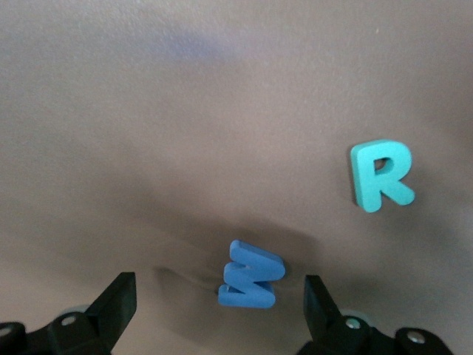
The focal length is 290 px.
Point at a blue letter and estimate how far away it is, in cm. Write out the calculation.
Pixel: (372, 181)
Endpoints: (353, 178), (407, 172)
Size in pixels = √((407 − 353)² + (178 − 172)²) = 54 px
Real size ≈ 2.5 cm
Depth = focal length × real size / size in pixels = 290 × 2.5 / 54 = 13.4 cm
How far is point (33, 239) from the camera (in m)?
0.156
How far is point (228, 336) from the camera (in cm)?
17.4
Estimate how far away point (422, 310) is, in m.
0.167
